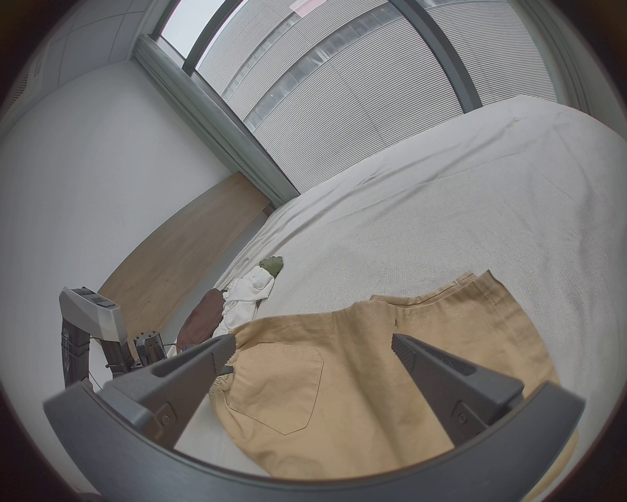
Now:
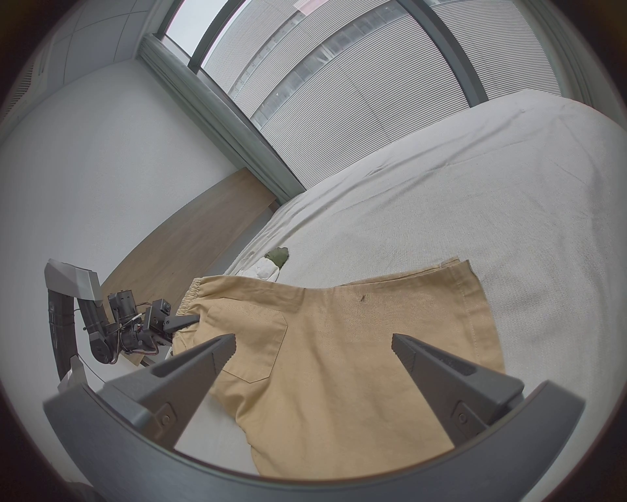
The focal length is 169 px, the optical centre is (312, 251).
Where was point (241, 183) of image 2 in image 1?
[235, 187]
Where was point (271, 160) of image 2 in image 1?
[265, 164]
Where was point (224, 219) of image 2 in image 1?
[218, 224]
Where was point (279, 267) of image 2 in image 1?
[274, 276]
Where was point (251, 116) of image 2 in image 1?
[244, 117]
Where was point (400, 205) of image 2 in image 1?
[391, 218]
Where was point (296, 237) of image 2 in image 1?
[290, 245]
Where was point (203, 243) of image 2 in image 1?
[198, 249]
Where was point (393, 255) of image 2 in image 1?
[383, 271]
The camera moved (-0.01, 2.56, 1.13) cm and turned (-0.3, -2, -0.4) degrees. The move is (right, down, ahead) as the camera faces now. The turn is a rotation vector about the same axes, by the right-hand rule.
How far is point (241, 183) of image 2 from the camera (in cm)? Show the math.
Same point in image 1: (235, 187)
Lens distortion: too large to triangulate
Depth by eye: about 122.2 cm
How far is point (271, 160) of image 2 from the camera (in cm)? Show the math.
Same point in image 1: (265, 164)
Lens distortion: too large to triangulate
Depth by eye: about 117.6 cm
